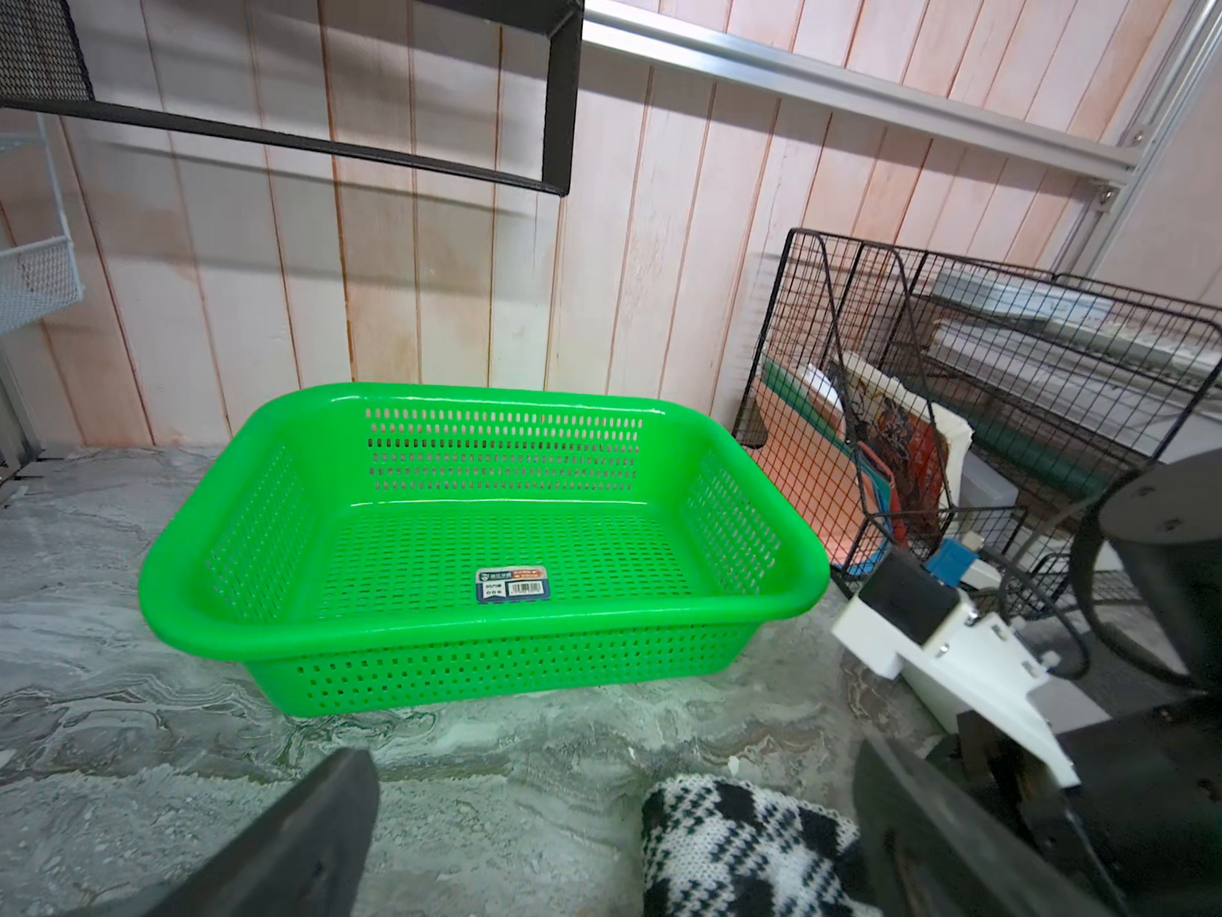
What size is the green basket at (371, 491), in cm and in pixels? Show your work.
Actual span ~ 36.3 cm
Edge pixels: (143, 569), (785, 501)
Span in pixels = sqrt((785 - 143)**2 + (569 - 501)**2) = 646 px
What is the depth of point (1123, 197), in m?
0.63
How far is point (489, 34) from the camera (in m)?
0.44
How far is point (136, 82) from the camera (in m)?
0.39
